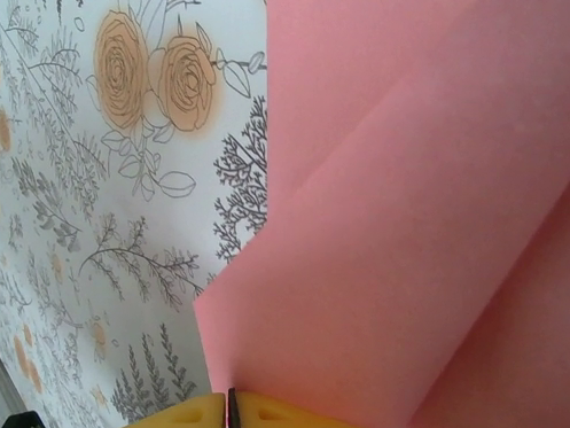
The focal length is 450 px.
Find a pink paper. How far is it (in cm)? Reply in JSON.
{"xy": [340, 314], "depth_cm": 8.3}
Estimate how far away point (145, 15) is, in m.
0.14
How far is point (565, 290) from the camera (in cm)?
6.5
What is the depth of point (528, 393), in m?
0.07
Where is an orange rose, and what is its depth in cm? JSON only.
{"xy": [120, 52], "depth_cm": 15.2}
